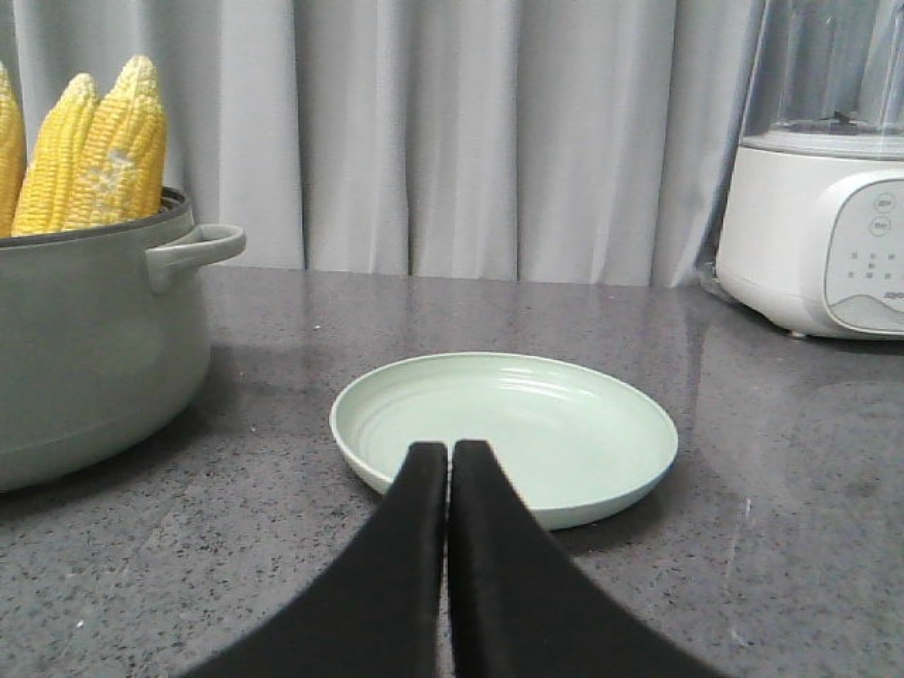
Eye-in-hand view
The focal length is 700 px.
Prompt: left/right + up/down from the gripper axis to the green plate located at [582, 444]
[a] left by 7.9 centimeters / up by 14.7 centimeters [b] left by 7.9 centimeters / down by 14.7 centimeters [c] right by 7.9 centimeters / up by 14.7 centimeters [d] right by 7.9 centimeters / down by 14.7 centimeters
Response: [d] right by 7.9 centimeters / down by 14.7 centimeters

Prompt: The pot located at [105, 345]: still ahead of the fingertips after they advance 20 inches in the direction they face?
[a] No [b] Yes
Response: [a] No

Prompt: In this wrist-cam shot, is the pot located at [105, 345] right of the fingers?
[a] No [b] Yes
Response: [a] No

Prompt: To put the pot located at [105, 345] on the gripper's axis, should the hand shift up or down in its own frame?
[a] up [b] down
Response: [b] down

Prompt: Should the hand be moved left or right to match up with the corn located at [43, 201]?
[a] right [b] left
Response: [b] left

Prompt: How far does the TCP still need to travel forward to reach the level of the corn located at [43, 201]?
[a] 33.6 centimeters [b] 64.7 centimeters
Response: [a] 33.6 centimeters

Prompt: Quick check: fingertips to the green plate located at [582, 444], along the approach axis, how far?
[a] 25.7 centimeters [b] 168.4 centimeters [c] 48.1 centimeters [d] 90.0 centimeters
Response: [a] 25.7 centimeters

